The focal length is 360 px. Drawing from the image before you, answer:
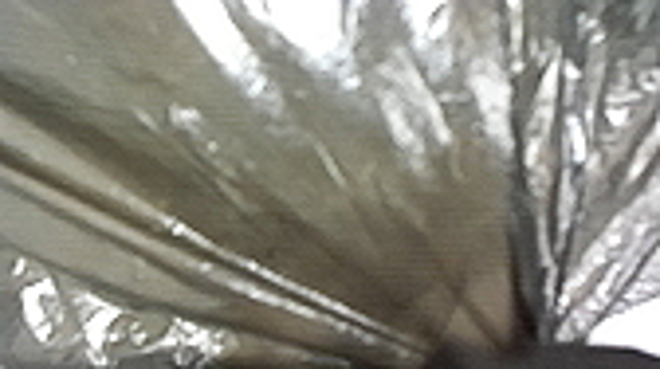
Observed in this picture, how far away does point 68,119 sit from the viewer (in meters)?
0.122

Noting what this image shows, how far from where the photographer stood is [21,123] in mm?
149

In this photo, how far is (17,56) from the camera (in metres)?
0.146

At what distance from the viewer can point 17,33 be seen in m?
0.147

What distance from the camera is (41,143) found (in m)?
0.154

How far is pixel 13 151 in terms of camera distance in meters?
0.138

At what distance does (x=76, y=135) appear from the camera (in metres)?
0.124

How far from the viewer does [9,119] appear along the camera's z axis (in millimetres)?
149

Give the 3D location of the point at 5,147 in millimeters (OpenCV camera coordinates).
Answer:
(-132, -15, 145)

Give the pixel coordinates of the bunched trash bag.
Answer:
(296,186)
